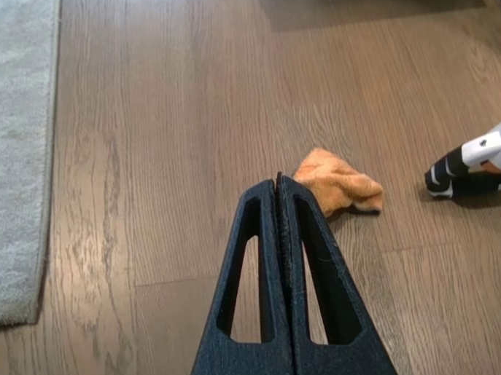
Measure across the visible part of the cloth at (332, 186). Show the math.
Real size ≈ 13.4 cm
Endpoints: (299, 165), (369, 211)
Size in pixels = √((369 - 299)² + (211 - 165)²) = 84 px
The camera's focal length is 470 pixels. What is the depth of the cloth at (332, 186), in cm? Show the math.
Distance = focal length × real size / size in pixels = 470 × 13.4 / 84 = 75.0 cm
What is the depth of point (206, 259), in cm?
72.8
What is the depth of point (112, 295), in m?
0.712
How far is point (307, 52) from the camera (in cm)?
90.4
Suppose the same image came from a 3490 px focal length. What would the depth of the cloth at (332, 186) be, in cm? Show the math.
Distance = focal length × real size / size in pixels = 3490 × 13.4 / 84 = 556.7 cm
